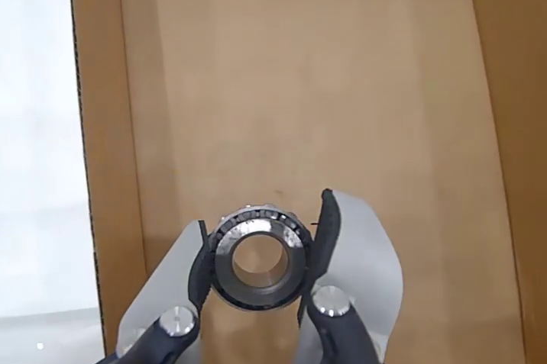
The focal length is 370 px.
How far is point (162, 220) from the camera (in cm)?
20.1
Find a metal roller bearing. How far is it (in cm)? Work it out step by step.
Position in the image: (270, 288)
Opposite edges: (260, 206), (260, 310)
Size in pixels = 310 - 206 = 104 px
Physical size ≈ 3.4 cm
Depth = focal length * physical size / size in pixels = 370 * 3.4 / 104 = 12.1 cm
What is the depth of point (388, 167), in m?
0.197
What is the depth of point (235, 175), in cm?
20.0
